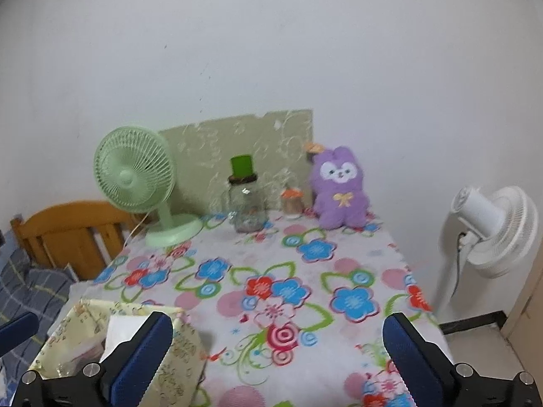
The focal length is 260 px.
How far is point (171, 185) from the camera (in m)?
0.545
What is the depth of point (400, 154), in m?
0.650
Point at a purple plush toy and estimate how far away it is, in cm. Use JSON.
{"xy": [336, 178], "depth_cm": 59.8}
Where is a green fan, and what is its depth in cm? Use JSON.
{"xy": [133, 165], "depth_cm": 48.0}
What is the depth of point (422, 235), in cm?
76.9
